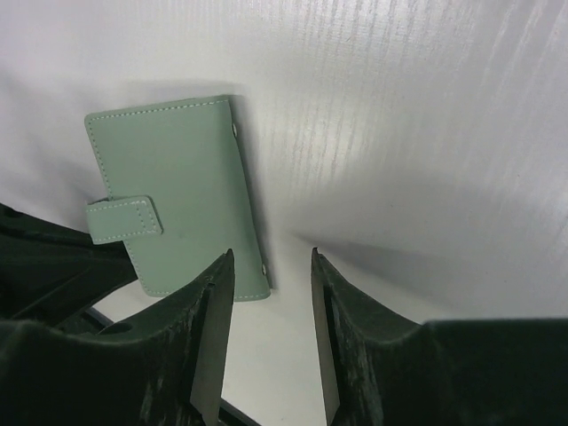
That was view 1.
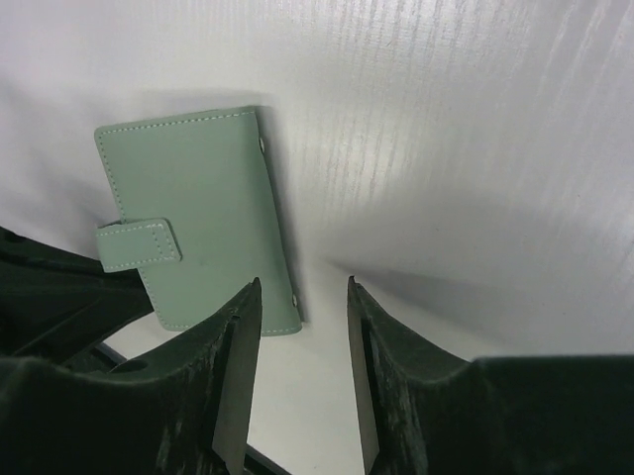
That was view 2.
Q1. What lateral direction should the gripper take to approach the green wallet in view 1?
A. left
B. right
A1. A

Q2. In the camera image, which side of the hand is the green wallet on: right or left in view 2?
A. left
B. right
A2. A

